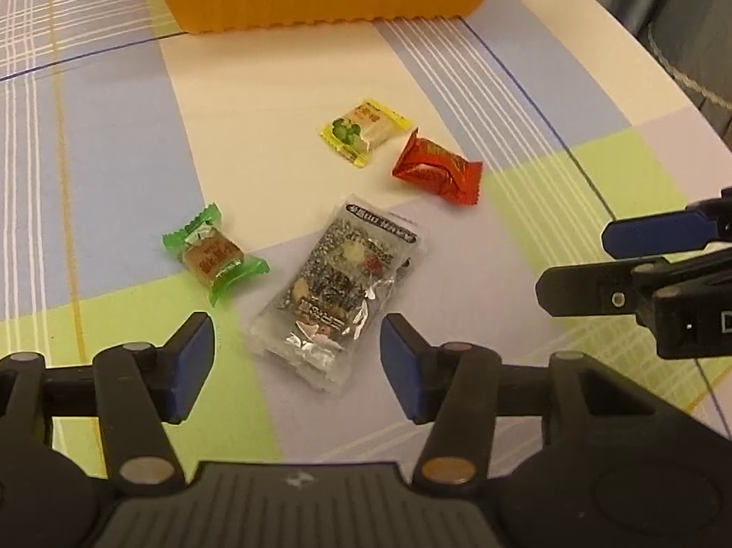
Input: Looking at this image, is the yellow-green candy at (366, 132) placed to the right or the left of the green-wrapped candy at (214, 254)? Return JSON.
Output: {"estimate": "right"}
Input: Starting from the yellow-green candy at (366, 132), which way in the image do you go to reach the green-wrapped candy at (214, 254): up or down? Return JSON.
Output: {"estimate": "down"}
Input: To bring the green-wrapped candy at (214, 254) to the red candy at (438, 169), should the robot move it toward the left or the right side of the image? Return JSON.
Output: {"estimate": "right"}
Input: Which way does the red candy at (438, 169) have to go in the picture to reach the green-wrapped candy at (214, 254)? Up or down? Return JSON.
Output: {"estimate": "down"}
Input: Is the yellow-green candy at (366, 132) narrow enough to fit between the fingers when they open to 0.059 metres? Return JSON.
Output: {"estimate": true}
